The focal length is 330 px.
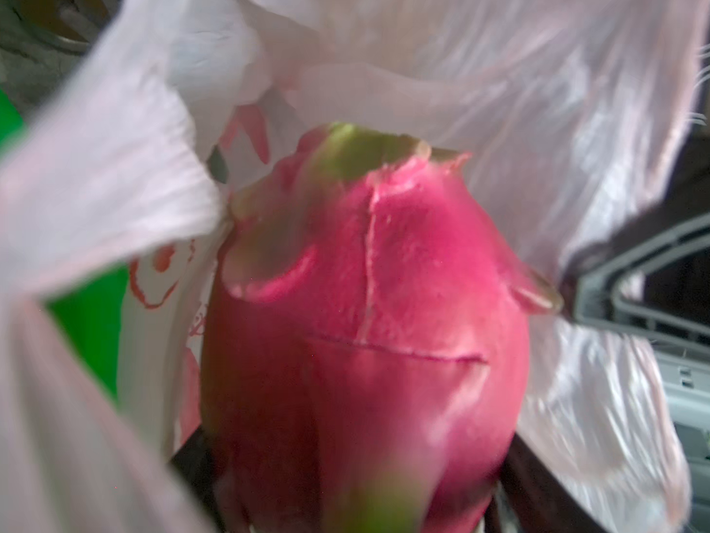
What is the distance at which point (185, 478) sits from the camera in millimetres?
62

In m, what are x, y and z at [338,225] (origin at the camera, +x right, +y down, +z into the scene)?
(-0.003, -0.007, 0.060)

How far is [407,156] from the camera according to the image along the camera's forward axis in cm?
5.9

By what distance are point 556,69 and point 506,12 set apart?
1.7 cm

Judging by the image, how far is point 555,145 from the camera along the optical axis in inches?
2.97

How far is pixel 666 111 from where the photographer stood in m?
0.065

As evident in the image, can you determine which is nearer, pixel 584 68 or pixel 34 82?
pixel 584 68

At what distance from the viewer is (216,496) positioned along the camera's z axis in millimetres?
69

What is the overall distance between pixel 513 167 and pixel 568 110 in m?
0.016

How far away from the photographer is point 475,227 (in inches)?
2.52

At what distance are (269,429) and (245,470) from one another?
1.1cm

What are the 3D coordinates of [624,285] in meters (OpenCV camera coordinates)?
(0.075, 0.005, 0.090)

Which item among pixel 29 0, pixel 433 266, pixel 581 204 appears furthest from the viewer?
pixel 29 0

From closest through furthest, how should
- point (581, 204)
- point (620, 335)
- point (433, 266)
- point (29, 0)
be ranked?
1. point (433, 266)
2. point (581, 204)
3. point (620, 335)
4. point (29, 0)

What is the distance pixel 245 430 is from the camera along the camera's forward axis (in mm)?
65

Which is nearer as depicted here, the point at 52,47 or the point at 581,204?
the point at 581,204

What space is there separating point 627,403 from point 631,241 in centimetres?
5.6

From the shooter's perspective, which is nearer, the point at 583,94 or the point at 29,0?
the point at 583,94

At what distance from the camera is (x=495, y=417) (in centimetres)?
6.2

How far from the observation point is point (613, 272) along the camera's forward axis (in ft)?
0.285

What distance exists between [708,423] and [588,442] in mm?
314

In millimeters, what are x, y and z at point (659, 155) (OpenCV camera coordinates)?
(70, -24, 73)

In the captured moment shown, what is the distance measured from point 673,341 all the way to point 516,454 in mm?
78
